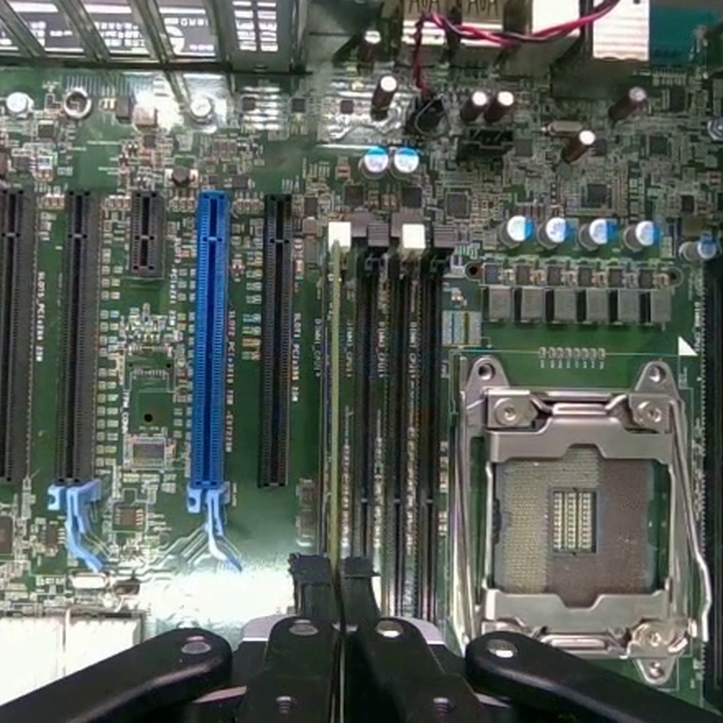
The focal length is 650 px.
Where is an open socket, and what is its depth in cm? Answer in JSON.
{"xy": [579, 516], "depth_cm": 20.5}
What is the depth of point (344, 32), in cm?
20.8
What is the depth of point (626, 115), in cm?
21.0
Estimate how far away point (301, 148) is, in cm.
21.0
